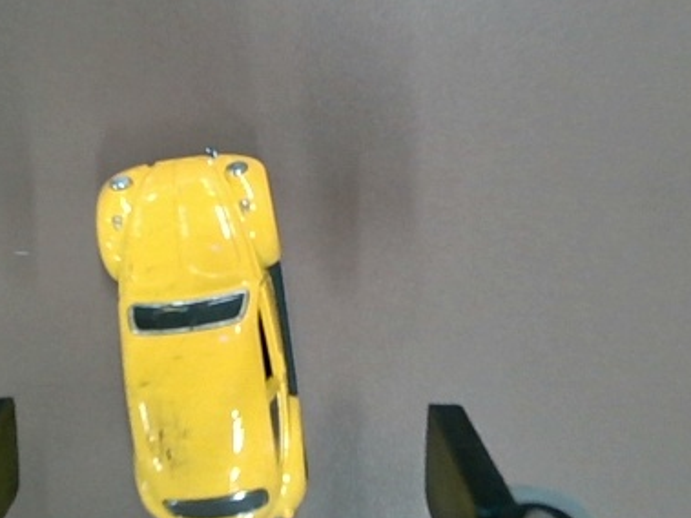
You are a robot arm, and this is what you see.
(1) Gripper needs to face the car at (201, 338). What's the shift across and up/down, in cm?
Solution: 0.6 to the left and 2.1 up
